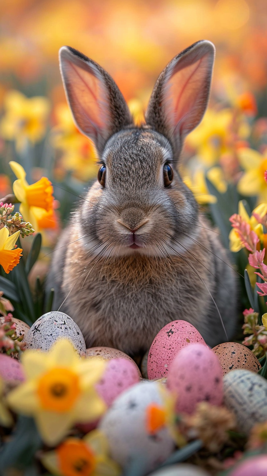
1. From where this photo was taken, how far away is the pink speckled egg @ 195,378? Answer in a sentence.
The camera is 42.7 centimetres from the pink speckled egg @ 195,378.
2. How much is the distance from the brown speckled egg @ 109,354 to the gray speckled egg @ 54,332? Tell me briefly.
Roughly 4.8 centimetres.
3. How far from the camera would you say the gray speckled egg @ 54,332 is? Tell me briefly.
Roughly 50.4 centimetres.
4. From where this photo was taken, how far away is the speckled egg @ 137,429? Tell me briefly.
Looks like 39.8 centimetres.
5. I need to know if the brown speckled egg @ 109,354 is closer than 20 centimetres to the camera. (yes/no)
No
